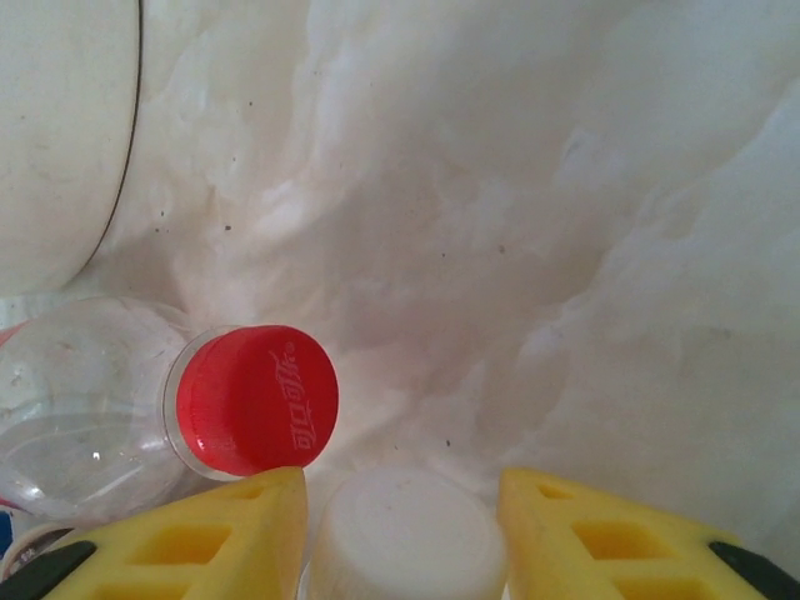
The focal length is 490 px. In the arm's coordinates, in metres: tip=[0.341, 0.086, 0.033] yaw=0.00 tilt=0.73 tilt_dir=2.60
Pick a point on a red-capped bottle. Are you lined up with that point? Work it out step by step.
Red-capped bottle: at (255, 400)
Where the gripper would land if lowered vertically: (403, 491)
Offset right in the picture ≈ -0.020 m
Offset up in the picture ≈ 0.018 m
Picture right, in the arm's axes = (cos(yaw), sin(yaw)) = (cos(0.00), sin(0.00)) = (1.000, 0.000)
Picture up, in the arm's axes = (-sin(yaw), cos(yaw)) = (0.000, 1.000)
Move = offset right × picture right + offset up × picture up = -0.020 × (1.000, 0.000) + 0.018 × (0.000, 1.000) = (-0.020, 0.018) m
New position = tip + move = (0.341, 0.086) + (-0.020, 0.018) = (0.321, 0.104) m
Length of the move = √((-0.020)² + 0.018²) = 0.027 m
Lined up (within 0.02 m)? 0.027 ≥ 0.02, so no
